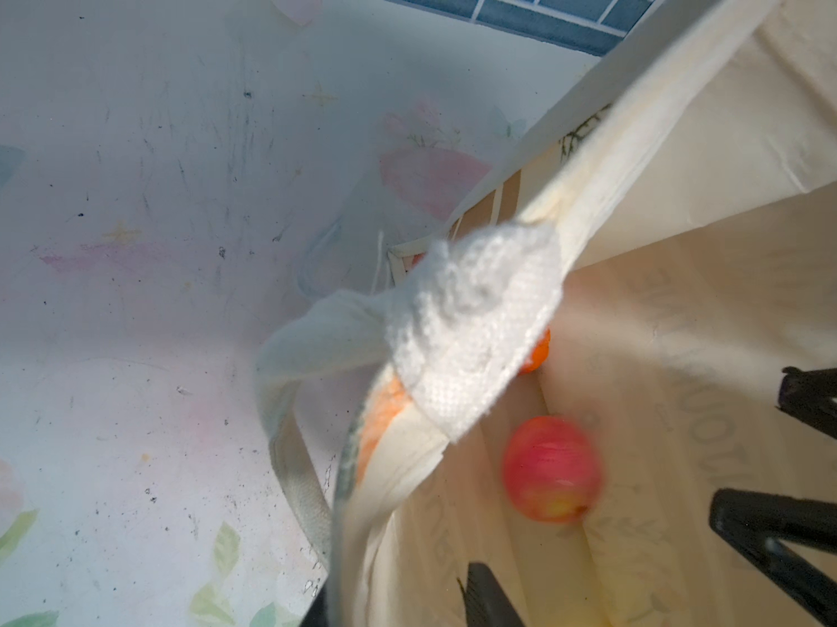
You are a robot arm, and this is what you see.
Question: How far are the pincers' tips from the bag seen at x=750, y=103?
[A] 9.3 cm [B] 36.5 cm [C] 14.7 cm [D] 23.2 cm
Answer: C

